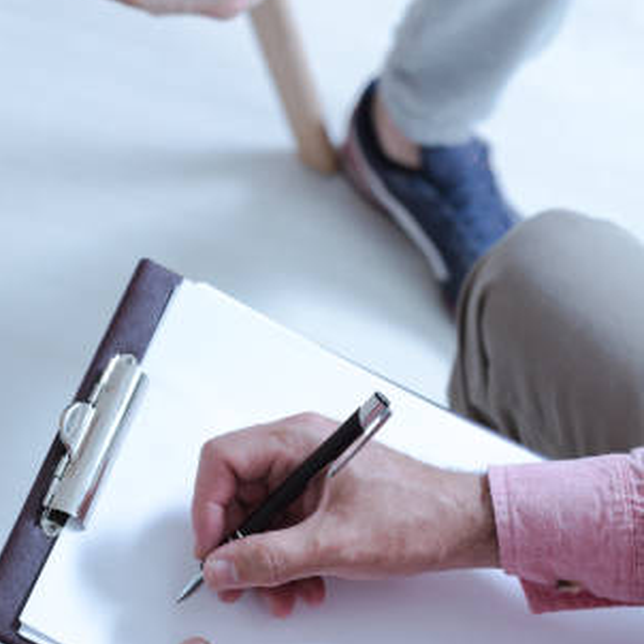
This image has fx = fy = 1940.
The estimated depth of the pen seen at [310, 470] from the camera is 102.6 cm.
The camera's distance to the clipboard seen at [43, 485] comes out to 103.5 cm.
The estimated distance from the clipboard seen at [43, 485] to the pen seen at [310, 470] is 14.2 cm.
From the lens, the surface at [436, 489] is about 106.1 cm away.
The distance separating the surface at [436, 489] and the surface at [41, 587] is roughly 22.2 cm.
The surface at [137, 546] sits 104.4 cm from the camera.
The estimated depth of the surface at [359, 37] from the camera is 193.0 cm.
